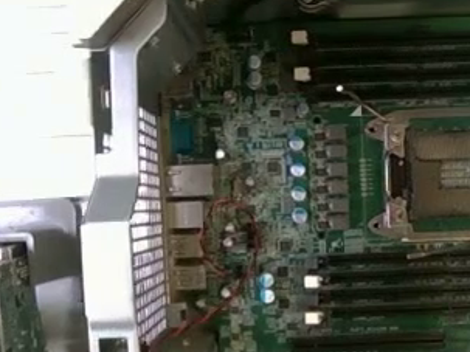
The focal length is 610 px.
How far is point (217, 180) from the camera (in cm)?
35.8
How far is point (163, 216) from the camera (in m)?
0.326
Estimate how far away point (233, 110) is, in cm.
35.8
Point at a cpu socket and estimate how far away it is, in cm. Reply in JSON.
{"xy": [456, 172], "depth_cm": 35.4}
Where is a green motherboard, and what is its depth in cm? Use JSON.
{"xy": [352, 258], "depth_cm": 35.8}
